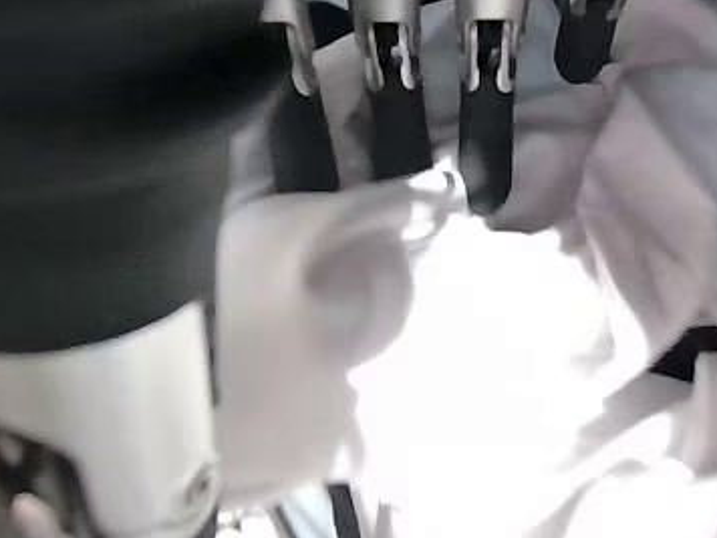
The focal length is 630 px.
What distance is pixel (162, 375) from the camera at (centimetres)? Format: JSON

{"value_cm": 7.3}

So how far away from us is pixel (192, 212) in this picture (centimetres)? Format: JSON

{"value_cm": 6.6}

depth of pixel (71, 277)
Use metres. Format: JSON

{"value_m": 0.064}

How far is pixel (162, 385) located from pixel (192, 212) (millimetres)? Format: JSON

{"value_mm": 21}

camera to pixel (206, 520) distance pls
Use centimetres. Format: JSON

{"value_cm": 8.6}

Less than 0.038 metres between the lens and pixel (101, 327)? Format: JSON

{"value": false}

